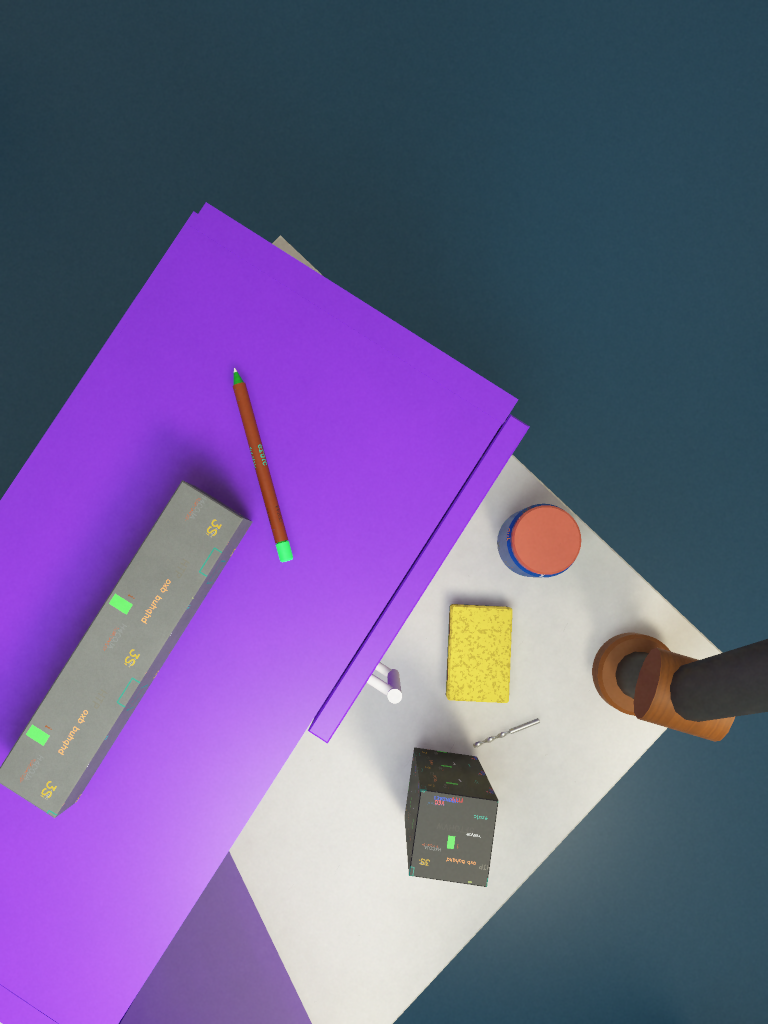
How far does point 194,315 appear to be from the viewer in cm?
58.6

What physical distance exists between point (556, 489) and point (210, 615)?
1439 mm

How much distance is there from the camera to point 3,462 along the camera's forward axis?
76.55 inches

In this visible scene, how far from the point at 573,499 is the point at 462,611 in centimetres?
98.3

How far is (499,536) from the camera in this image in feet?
3.33

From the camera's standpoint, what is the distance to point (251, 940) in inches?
37.21

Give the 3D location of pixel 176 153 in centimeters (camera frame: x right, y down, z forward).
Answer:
(-42.4, -73.3, 198.3)

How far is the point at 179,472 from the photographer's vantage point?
0.58 m

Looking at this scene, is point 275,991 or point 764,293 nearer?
point 275,991

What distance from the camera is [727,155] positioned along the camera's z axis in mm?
1980

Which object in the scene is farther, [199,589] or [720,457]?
[720,457]

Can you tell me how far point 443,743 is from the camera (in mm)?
1026

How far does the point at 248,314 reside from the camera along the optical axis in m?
0.59

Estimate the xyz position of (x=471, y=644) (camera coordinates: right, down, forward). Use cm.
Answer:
(9.1, 13.8, 100.6)

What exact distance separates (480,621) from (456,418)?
462mm

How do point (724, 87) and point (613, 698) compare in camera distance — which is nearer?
point (613, 698)

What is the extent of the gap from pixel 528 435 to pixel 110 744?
58.39 inches
